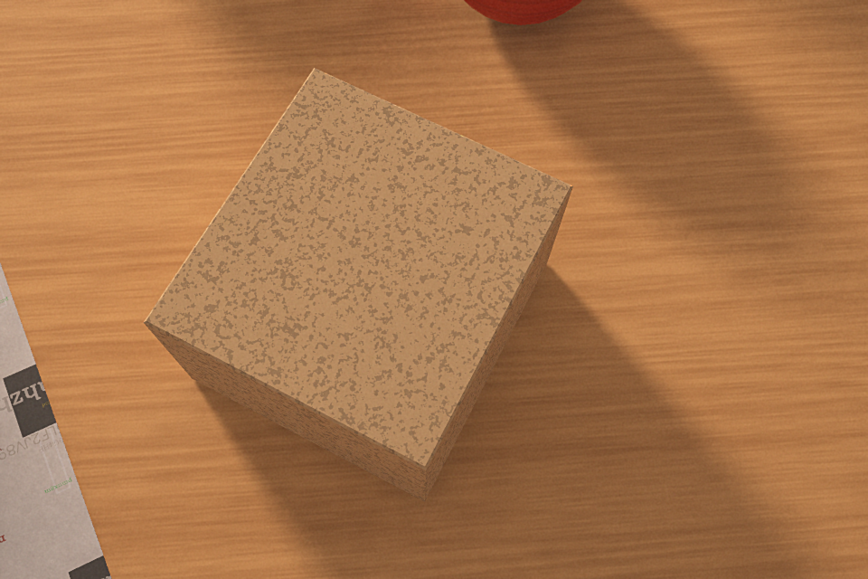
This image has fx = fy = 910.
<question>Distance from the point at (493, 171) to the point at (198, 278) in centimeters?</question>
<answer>around 10.3 centimeters</answer>
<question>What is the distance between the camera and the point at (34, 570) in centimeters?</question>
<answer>around 32.4 centimeters</answer>
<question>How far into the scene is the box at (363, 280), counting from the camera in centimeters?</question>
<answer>around 29.3 centimeters</answer>
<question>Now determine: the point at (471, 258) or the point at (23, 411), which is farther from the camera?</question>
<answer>the point at (23, 411)</answer>
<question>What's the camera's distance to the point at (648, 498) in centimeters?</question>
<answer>around 33.7 centimeters</answer>
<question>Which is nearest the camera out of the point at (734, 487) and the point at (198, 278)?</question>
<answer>the point at (198, 278)</answer>
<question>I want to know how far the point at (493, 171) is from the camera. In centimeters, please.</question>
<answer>around 30.8 centimeters</answer>
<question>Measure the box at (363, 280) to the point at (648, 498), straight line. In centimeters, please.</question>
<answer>around 13.7 centimeters</answer>
